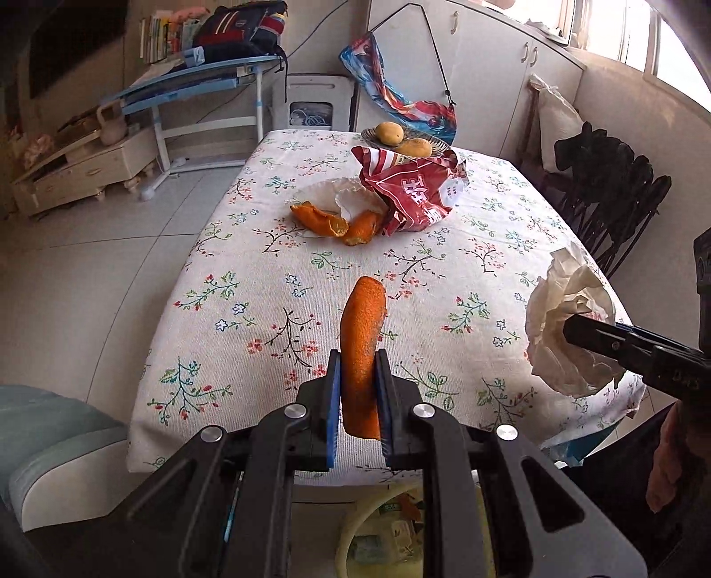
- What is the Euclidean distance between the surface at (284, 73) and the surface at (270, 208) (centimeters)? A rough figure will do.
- 106 centimeters
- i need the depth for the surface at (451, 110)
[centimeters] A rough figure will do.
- 100 centimeters
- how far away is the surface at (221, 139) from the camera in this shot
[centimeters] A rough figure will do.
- 124 centimeters
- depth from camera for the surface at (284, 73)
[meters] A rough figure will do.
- 0.88 meters
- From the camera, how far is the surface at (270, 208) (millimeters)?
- 266 millimeters
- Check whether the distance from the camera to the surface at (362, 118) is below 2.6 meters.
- yes
